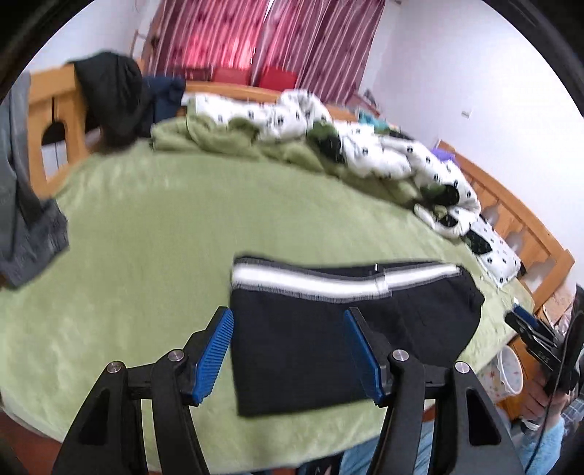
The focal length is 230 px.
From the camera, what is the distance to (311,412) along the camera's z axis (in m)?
0.240

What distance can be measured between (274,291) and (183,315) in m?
0.143

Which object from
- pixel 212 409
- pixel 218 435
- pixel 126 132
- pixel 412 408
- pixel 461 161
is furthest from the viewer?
pixel 461 161

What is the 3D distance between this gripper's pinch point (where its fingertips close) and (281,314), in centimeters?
19.9

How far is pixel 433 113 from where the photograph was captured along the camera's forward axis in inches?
52.70

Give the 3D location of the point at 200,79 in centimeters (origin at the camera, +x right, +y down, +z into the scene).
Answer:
(-86.0, -169.8, 156.9)

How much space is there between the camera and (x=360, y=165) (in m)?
0.781

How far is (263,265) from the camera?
36.6cm

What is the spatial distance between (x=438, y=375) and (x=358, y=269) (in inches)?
15.41

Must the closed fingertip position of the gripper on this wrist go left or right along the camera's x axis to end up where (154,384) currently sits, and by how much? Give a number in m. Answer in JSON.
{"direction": "left", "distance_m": 0.044}

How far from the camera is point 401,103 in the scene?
1.662 meters

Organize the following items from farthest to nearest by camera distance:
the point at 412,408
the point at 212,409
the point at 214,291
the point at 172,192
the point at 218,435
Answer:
1. the point at 172,192
2. the point at 214,291
3. the point at 212,409
4. the point at 218,435
5. the point at 412,408

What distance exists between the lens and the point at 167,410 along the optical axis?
0.047 metres

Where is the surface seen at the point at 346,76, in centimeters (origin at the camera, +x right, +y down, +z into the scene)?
(66.2, -203.5, 192.8)

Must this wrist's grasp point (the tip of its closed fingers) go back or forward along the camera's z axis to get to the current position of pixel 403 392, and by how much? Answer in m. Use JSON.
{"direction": "back", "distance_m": 0.076}

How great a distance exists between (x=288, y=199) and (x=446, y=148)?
145.5 cm

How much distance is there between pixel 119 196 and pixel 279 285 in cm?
47.3

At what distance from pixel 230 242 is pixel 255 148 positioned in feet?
1.676

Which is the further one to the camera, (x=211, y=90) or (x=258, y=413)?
(x=211, y=90)

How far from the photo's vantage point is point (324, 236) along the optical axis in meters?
0.541

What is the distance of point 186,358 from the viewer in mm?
71

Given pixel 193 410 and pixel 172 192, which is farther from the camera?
pixel 172 192

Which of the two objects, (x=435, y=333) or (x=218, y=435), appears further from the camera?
(x=435, y=333)

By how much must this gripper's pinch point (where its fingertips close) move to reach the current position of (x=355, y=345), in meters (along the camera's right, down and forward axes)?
(0.031, 0.007, -0.037)

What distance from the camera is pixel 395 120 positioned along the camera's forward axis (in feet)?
5.840

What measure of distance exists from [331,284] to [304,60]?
2.469 meters

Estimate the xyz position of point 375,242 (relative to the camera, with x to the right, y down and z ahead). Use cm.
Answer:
(24.3, -3.2, 59.4)
